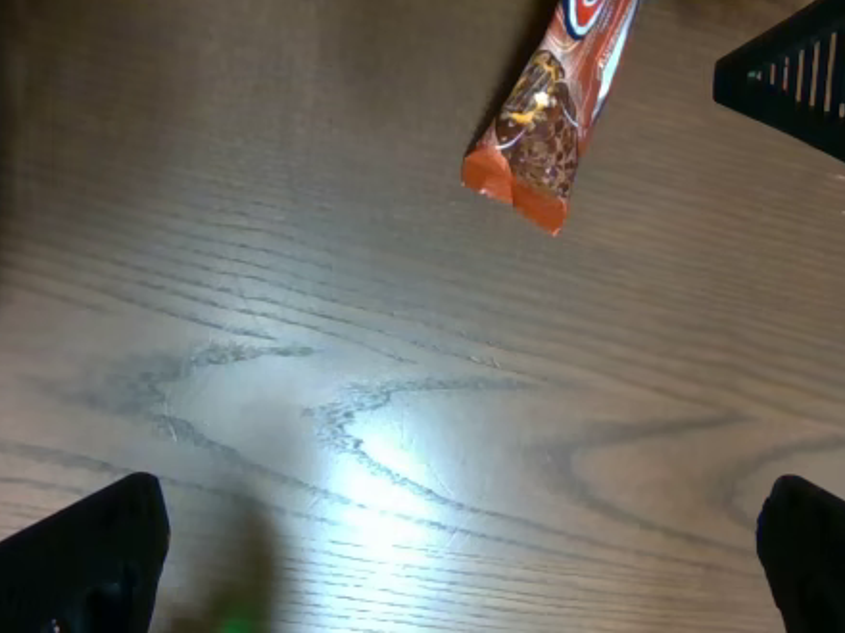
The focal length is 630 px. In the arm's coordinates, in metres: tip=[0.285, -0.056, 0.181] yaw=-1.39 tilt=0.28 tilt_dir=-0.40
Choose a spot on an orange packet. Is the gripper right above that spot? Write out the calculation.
Orange packet: pixel (521, 164)
Going straight down, the gripper lands at: (390, 271)
Offset right in the picture ≈ 0.052 m
Offset up in the picture ≈ 0.049 m
Picture right, in the arm's axes = (cos(yaw), sin(yaw)) = (cos(-1.39), sin(-1.39)) = (0.180, -0.984)
Picture up, in the arm's axes = (-sin(yaw), cos(yaw)) = (0.984, 0.180)
Move = offset right × picture right + offset up × picture up = 0.052 × (0.180, -0.984) + 0.049 × (0.984, 0.180) = (0.058, -0.042) m
Goal = tip + move = (0.285, -0.056) + (0.058, -0.042) = (0.343, -0.098) m
Length of the move = √(0.058² + (-0.042)²) = 0.072 m
Lined up (within 0.02 m)? 0.072 ≥ 0.02, so no
